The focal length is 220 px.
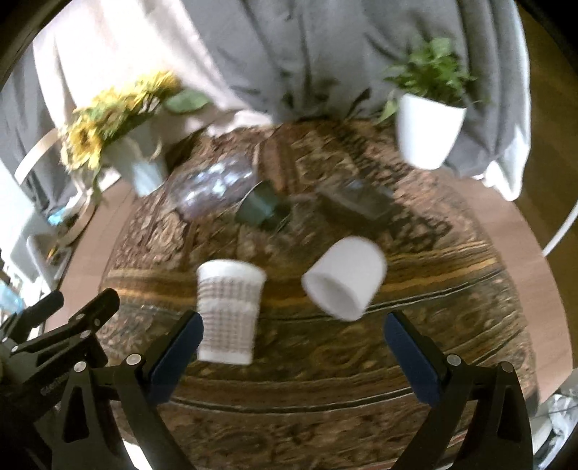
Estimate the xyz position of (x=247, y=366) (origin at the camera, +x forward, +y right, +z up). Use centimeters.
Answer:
(20.5, -4.6, -12.3)

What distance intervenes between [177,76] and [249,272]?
452 mm

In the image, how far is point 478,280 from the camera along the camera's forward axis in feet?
0.728

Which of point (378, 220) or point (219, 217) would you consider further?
point (219, 217)

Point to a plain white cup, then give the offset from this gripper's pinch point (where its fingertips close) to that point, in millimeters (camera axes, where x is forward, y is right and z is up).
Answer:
(345, 277), offset (55, 44, 12)

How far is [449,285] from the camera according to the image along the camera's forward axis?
0.749 feet

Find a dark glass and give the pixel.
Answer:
(356, 201)

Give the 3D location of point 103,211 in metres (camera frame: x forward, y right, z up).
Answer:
(0.436, -0.510, 0.100)

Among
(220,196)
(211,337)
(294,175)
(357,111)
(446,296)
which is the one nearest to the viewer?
(211,337)

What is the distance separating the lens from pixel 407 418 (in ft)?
0.490

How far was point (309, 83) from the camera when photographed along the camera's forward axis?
37.8 centimetres

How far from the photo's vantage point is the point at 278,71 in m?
0.348

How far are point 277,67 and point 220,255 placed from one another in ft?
1.268

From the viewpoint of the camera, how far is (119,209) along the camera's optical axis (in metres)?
0.421

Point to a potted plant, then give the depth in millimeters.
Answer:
[428,132], 299 millimeters

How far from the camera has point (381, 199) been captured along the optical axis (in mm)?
258

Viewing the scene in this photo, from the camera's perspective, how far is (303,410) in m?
0.173

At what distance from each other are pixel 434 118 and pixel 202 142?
1.760ft

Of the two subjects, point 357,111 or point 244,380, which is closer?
point 244,380

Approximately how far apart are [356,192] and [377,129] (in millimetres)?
303
